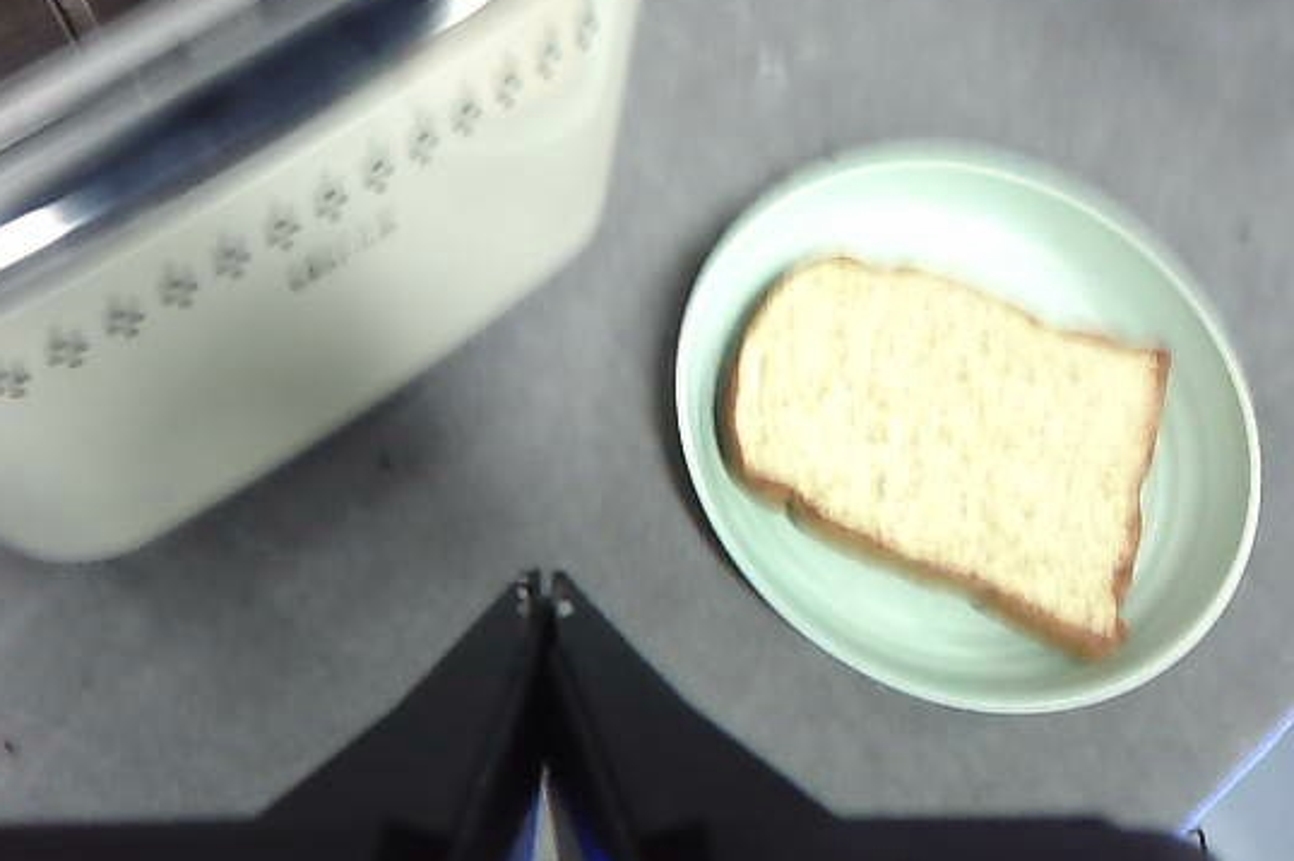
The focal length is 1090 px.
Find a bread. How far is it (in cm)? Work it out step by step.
Pixel: (965, 436)
Edges: (732, 372), (1138, 508)
Size in the image = √((1138 - 732)² + (508 - 372)²) = 428 px
Actual size ≈ 14.1 cm
Depth = focal length · actual size / size in the image = 1090 · 14.1 / 428 = 35.9 cm
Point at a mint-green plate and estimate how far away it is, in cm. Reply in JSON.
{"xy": [1023, 232], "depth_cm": 42.2}
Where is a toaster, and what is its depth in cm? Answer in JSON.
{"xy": [143, 176], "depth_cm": 21.6}
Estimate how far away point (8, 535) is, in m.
0.328
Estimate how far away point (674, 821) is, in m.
0.075
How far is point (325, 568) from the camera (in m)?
0.371
